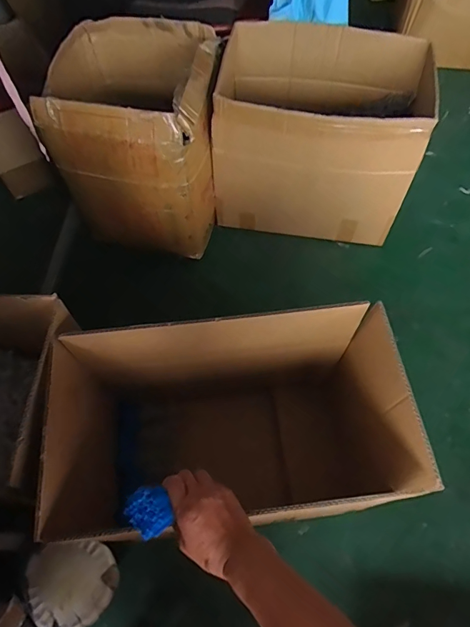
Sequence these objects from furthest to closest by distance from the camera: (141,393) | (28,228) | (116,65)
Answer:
1. (28,228)
2. (116,65)
3. (141,393)

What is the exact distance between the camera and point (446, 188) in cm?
140.3

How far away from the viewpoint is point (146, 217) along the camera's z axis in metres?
1.167

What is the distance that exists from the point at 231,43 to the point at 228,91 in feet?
0.436

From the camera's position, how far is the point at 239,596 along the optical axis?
456 millimetres

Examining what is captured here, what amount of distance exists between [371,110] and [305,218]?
13.94 inches

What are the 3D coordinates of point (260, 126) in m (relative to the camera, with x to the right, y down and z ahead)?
(0.060, -0.441, 1.007)

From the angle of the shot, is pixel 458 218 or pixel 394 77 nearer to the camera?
pixel 394 77

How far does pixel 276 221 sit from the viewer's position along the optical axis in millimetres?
1280

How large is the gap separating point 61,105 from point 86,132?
0.070 m

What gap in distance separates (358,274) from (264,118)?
1.758 ft

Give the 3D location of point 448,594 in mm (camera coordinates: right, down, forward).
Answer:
(454, 597, 907)

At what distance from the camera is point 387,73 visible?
3.791 ft

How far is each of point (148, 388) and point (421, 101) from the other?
3.546 feet

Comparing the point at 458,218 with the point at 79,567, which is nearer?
the point at 79,567

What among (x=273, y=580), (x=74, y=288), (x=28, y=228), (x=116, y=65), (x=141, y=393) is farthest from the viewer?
(x=28, y=228)

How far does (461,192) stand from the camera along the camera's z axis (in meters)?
1.403

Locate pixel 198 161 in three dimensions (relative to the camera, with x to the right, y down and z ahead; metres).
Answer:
(-0.087, -0.362, 1.013)

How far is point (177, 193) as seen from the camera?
1044 millimetres

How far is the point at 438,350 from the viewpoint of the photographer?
1.164 metres

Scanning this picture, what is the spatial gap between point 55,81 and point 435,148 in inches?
47.54

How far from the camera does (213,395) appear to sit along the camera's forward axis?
1065 mm
